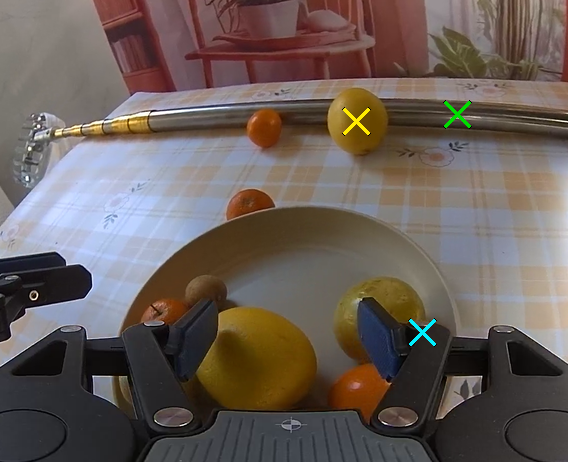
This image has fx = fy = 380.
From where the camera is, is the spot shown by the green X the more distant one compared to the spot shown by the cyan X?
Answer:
yes
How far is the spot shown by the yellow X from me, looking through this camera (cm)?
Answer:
around 31.0 centimeters
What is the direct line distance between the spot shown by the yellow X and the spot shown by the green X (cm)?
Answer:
around 10.8 centimeters
